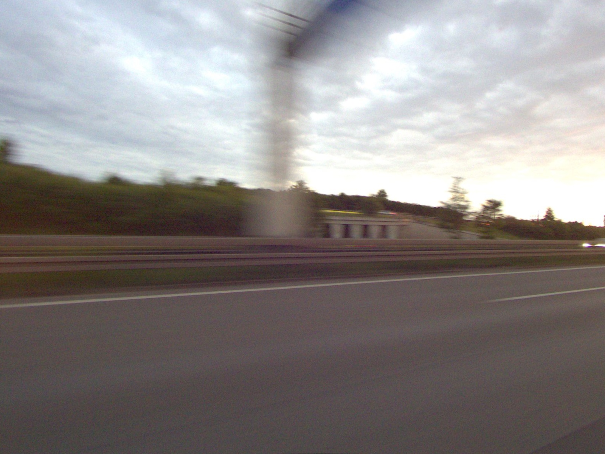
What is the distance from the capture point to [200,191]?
42.7 meters

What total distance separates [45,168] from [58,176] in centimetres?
523

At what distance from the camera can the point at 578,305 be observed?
7.68 meters

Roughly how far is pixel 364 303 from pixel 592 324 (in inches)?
156

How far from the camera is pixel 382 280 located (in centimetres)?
1133

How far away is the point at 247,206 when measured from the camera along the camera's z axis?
4235cm

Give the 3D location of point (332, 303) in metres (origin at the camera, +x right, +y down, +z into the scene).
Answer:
(0.64, 1.51, 7.67)

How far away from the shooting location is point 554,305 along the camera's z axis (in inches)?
299

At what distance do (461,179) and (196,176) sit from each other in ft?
124

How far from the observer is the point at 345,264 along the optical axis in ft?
39.6

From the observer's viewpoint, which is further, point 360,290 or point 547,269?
point 547,269

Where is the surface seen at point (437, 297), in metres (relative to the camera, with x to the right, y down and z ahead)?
(3.15, 1.58, 8.49)

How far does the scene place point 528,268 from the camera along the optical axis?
52.2 feet

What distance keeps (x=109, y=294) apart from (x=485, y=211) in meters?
59.0

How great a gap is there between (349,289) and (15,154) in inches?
1700

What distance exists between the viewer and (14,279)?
29.6 ft

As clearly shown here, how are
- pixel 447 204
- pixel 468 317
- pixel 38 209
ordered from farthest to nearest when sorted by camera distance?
pixel 447 204 → pixel 38 209 → pixel 468 317

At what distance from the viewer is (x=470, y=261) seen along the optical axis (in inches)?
669

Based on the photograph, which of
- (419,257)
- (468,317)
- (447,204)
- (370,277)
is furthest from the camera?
(447,204)

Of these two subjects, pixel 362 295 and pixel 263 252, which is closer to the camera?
pixel 362 295

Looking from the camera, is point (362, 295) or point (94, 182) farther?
point (94, 182)

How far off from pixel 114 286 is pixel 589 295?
452 inches

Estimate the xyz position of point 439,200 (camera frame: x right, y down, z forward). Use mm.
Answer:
(20580, -3770, 54625)
